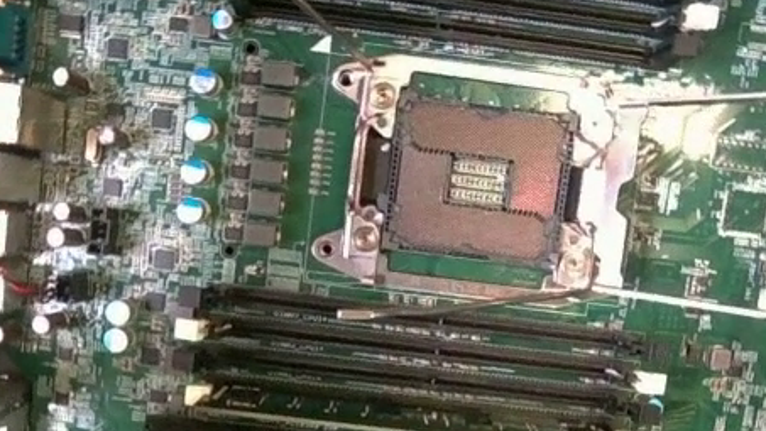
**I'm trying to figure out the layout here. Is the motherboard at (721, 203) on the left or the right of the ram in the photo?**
Right

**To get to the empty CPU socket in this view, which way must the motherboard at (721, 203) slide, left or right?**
Left

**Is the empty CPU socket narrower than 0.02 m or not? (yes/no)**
No

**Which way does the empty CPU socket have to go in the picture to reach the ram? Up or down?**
Down

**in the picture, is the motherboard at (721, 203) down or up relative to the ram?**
Up

